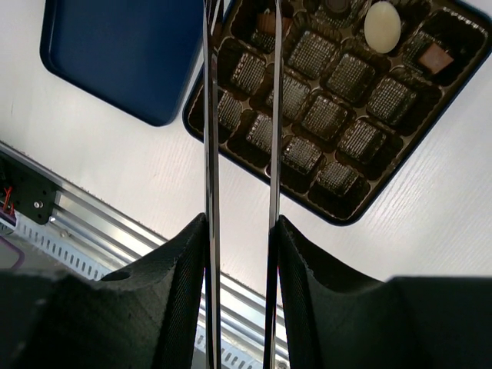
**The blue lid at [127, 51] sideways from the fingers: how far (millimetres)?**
I'd say 131 mm to the left.

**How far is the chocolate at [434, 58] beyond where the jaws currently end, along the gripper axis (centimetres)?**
About 13.5 cm along the axis.

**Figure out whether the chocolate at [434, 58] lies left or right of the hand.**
Pretty sure it's right.

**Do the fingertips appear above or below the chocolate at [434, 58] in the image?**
The fingertips appear below the chocolate at [434, 58] in the image.

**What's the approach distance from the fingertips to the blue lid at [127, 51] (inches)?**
About 9.5 in.

